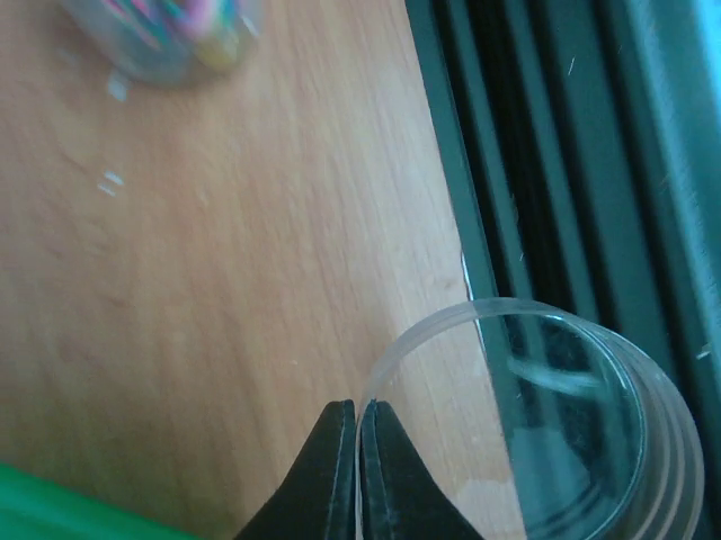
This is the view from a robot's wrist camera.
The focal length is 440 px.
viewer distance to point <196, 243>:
0.164 metres
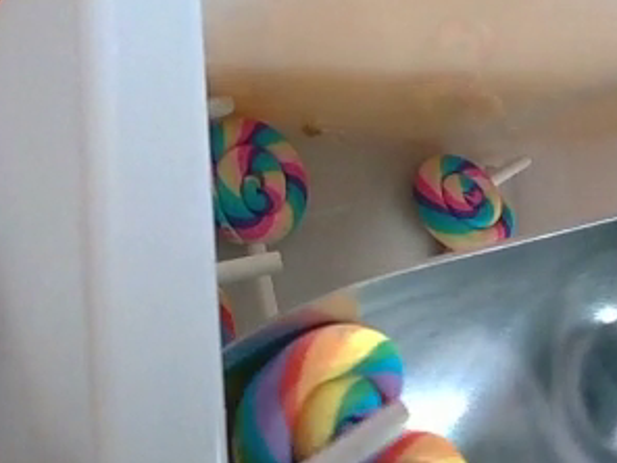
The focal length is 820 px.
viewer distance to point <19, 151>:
0.098 metres
